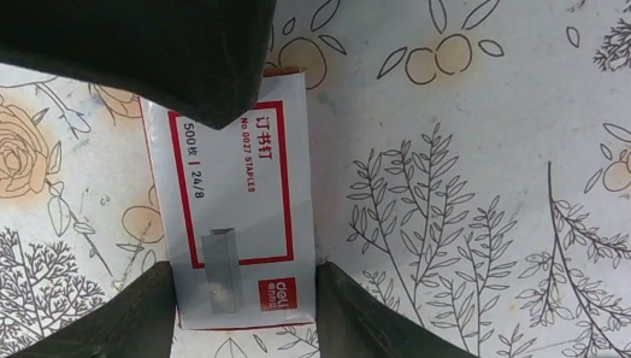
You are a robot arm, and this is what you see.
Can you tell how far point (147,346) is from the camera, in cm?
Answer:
9.8cm
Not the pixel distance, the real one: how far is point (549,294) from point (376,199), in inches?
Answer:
2.5in
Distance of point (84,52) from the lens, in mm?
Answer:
75mm
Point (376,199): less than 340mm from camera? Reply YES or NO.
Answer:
YES
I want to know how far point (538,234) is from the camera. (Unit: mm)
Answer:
154mm
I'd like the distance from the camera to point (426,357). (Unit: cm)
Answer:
8.0cm
